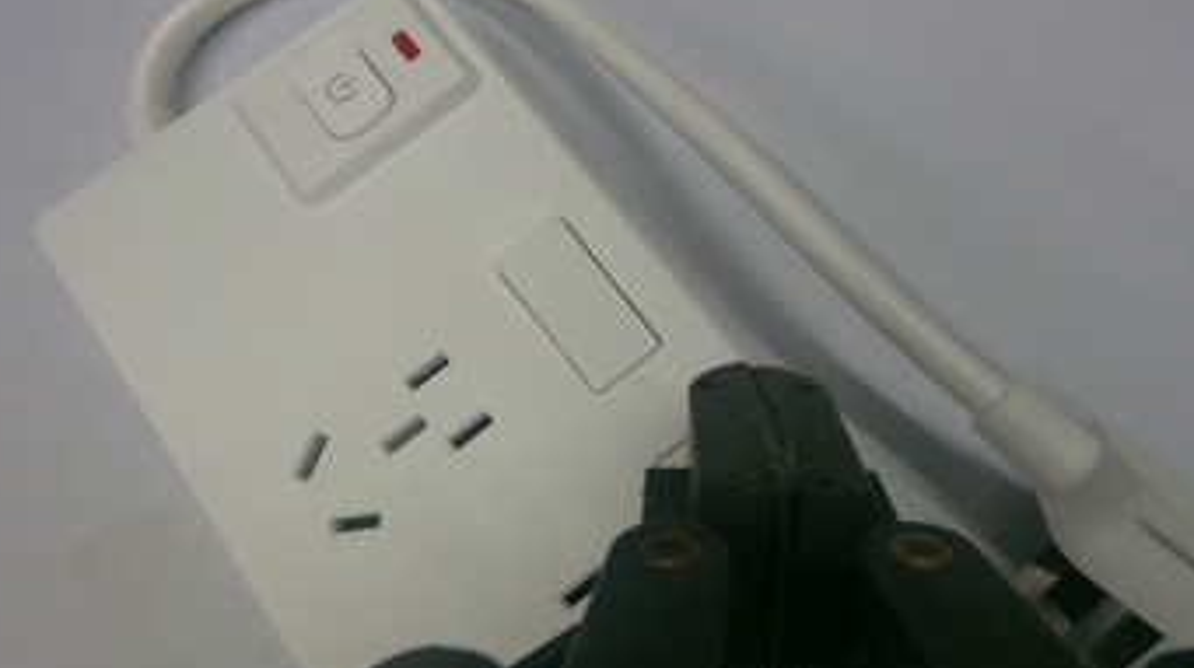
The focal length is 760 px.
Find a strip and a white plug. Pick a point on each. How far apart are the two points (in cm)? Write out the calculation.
Strip: pixel (274, 316), depth ≈ 12.7 cm
White plug: pixel (1171, 550), depth ≈ 9.9 cm
Gap in the image plane ≈ 13.6 cm
Depth gap = 12.7 − 9.9 = 2.8 cm
Total distance = √(gap in the image plane² + depth gap²) = √(13.6² + 2.8²) = 13.9 cm
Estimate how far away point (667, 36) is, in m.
0.160
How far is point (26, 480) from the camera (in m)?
0.150
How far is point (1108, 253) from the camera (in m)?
0.144
